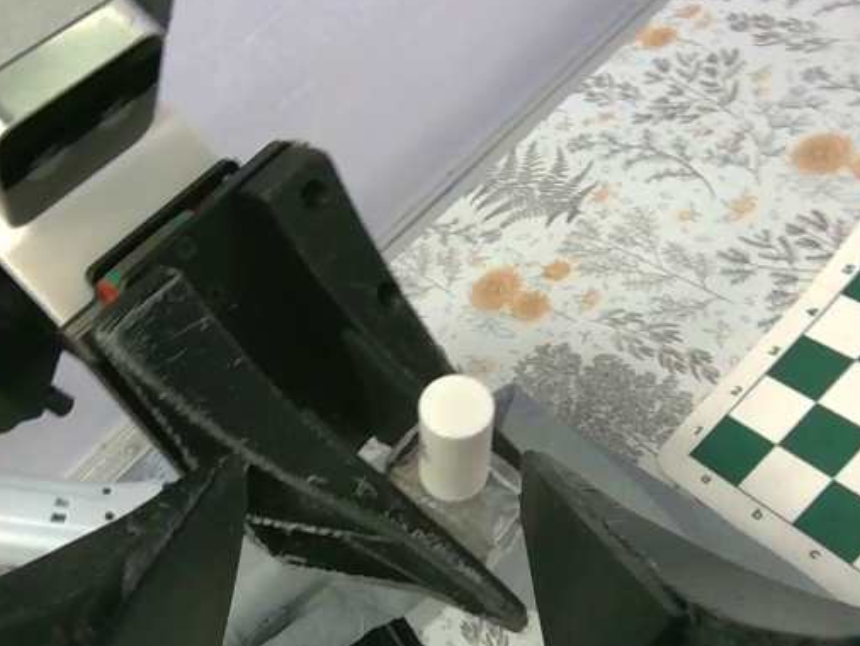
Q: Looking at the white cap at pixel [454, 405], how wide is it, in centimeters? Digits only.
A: 1.5
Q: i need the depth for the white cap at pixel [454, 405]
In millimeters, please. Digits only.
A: 152
